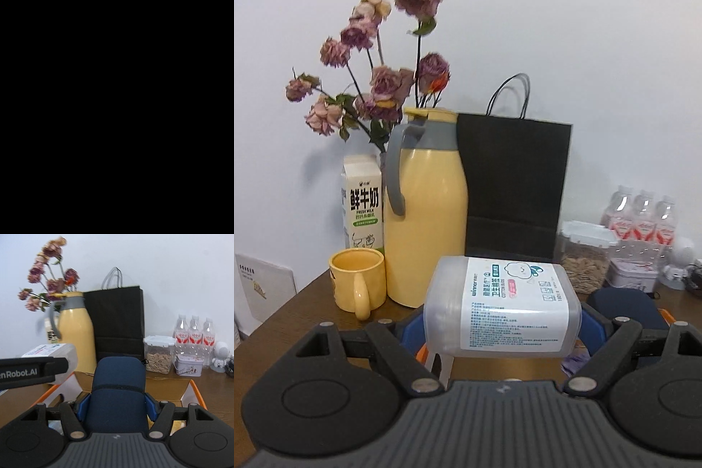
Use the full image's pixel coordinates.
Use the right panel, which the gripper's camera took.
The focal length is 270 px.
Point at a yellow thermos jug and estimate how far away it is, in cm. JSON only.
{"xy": [427, 216], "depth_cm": 37.5}
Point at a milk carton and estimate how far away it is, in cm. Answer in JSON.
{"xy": [362, 201], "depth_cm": 45.2}
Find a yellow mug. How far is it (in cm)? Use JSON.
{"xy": [357, 285], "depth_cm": 33.4}
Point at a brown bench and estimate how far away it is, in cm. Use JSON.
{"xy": [302, 313], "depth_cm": 33.1}
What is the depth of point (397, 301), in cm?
41.4
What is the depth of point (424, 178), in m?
0.361
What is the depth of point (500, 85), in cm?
53.2
